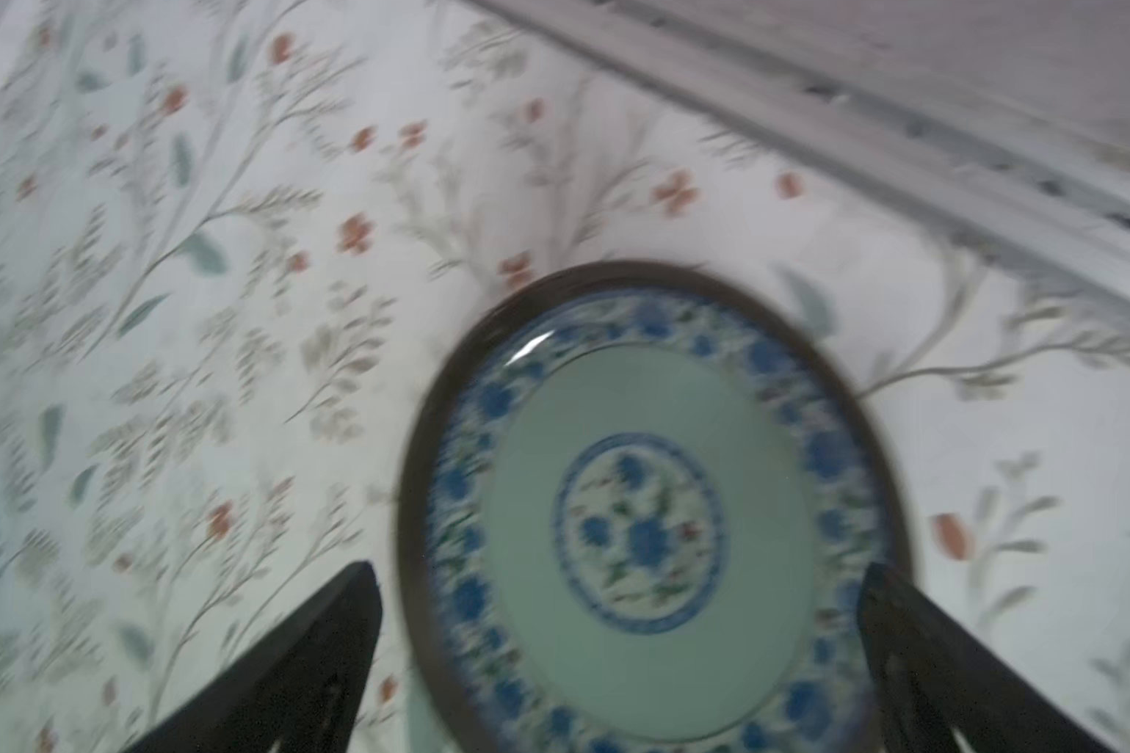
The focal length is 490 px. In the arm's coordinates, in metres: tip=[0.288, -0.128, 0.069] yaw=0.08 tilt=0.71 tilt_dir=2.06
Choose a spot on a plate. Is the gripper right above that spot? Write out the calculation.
Plate: pixel (645, 530)
Where the gripper would land: (685, 530)
Offset right in the image ≈ -0.012 m
Offset up in the image ≈ -0.001 m
Image right, in the arm's axes = (cos(yaw), sin(yaw)) = (cos(0.08), sin(0.08)) = (0.997, 0.080)
Image up, in the arm's axes = (-sin(yaw), cos(yaw)) = (-0.080, 0.997)
Move = offset right × image right + offset up × image up = -0.012 × (0.997, 0.080) + (-0.001) × (-0.080, 0.997) = (-0.012, -0.002) m
Goal = tip + move = (0.288, -0.128) + (-0.012, -0.002) = (0.276, -0.130) m
Distance to move = √((-0.012)² + (-0.002)²) = 0.012 m
Lined up (within 0.02 m)? 0.012 < 0.02, so yes
